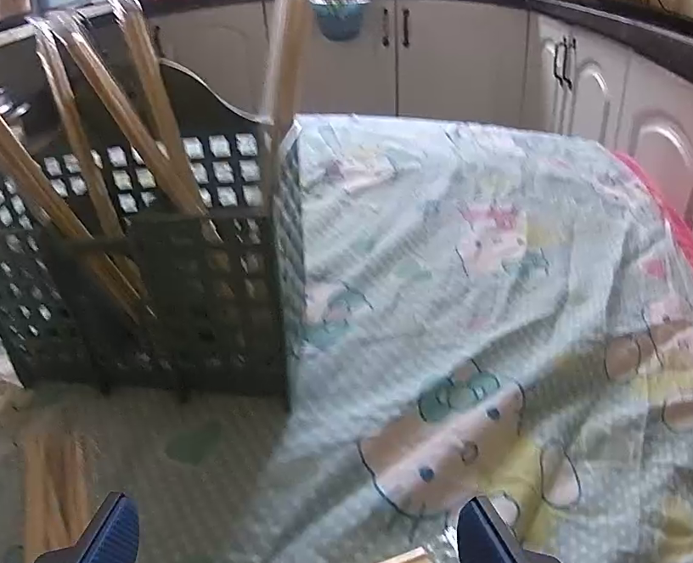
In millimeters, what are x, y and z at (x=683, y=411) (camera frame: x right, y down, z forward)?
(185, 61, 235)

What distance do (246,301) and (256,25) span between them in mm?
1557

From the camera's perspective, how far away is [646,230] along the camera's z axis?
15.54 inches

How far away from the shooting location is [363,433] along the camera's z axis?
232 millimetres

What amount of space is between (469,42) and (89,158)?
4.874ft

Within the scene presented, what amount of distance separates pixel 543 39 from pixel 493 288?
125.9cm

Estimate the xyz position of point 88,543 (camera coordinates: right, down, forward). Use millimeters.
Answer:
(-48, 48, 80)

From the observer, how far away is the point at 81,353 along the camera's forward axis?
25.0cm

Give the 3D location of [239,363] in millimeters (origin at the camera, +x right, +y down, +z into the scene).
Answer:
(-51, 39, 244)

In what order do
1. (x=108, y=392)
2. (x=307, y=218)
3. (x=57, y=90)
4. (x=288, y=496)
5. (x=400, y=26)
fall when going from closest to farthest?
(x=288, y=496) → (x=57, y=90) → (x=108, y=392) → (x=307, y=218) → (x=400, y=26)

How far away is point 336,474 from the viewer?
213 millimetres

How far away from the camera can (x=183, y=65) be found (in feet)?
5.28

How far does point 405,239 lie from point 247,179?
0.502ft

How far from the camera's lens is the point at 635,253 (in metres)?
0.36

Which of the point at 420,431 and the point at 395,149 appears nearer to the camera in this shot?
the point at 420,431

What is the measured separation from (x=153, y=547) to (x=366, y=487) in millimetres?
94

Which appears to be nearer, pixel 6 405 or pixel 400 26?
pixel 6 405

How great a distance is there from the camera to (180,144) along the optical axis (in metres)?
0.24

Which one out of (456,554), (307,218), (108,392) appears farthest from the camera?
(307,218)

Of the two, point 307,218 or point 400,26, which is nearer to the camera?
point 307,218

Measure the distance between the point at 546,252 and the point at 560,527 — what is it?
8.91 inches

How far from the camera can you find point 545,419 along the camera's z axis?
0.24 meters

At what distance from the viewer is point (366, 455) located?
0.22m
